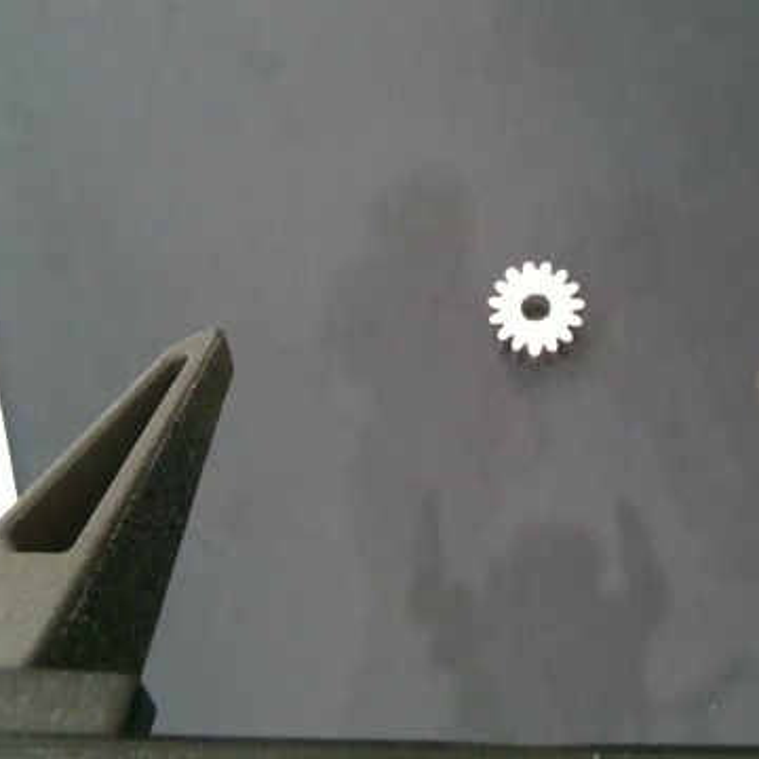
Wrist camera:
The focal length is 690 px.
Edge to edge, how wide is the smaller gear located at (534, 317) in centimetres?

approx. 4.8 centimeters

